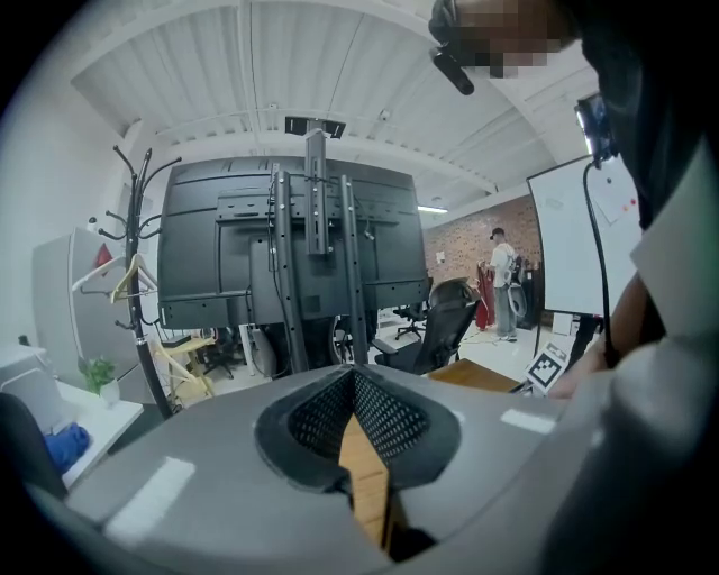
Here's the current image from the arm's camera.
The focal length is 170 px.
I'm wondering how far the point at (394, 303) is from the large screen stand at (309, 242). Use inches. Number only.
16.5
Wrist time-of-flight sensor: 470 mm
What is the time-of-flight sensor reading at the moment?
470 mm
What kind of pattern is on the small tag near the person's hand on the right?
Black and white squares
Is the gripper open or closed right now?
The gripper's two fingers look closed, with their tips meeting.
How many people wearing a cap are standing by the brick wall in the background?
There is one person in a cap standing there.
